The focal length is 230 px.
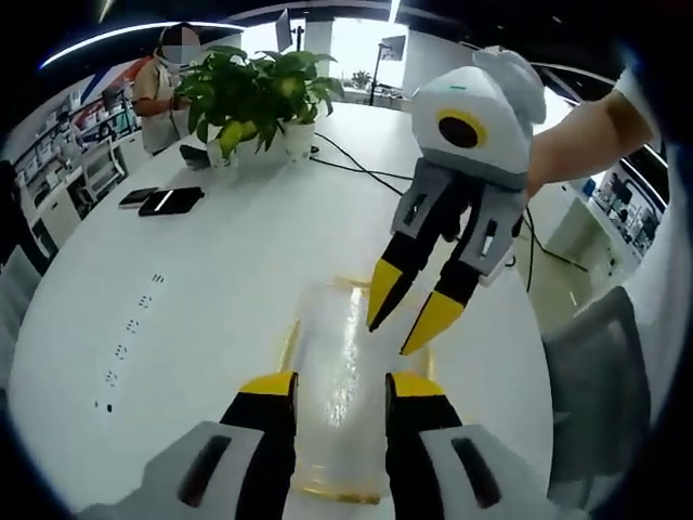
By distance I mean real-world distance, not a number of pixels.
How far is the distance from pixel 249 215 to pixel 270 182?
0.119 m

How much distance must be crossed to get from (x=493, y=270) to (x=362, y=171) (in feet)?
1.512

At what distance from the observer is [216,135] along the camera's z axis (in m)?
0.462

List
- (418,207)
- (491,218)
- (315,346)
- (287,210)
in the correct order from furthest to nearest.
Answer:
1. (287,210)
2. (315,346)
3. (418,207)
4. (491,218)

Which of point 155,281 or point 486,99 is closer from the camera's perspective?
point 486,99

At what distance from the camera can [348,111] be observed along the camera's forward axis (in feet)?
3.591

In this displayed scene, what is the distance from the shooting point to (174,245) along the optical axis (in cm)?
30.7

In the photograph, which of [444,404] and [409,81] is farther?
[409,81]

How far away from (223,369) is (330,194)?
35.3cm

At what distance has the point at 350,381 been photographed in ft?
0.683

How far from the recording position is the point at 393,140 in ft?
2.414

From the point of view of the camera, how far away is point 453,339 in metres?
0.246

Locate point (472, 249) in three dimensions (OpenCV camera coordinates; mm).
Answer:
(78, -11, 121)

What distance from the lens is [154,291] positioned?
24.5 cm

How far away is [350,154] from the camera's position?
0.583 metres

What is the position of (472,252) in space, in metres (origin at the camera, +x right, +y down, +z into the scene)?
(0.077, -0.009, 0.121)

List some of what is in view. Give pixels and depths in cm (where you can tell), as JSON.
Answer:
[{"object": "white table", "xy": [217, 283], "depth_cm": 26.9}, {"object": "potted plant", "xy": [255, 91], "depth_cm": 30.9}, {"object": "black cable", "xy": [357, 168]}, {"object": "clear plastic food container", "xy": [337, 358]}, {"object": "person", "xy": [161, 91]}, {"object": "grey chair", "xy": [601, 402]}]

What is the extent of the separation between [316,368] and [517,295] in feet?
1.099
